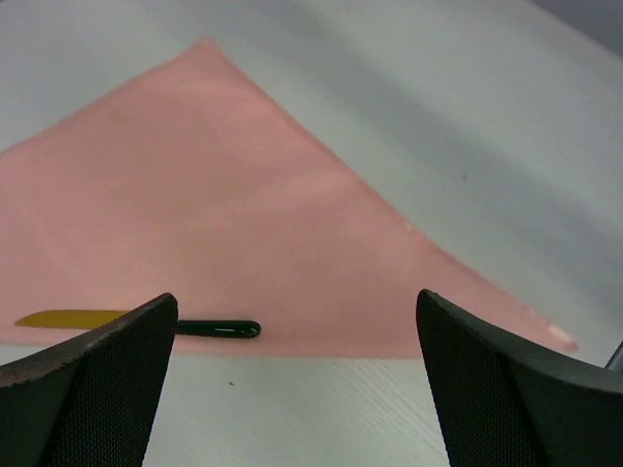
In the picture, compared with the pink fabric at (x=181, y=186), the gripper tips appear lower.
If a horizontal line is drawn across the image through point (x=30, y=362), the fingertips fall above it.
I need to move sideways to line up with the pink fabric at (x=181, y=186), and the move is 4.2 inches left.
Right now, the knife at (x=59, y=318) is 10.3 inches from the gripper tips.
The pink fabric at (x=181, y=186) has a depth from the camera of 15.0 inches.
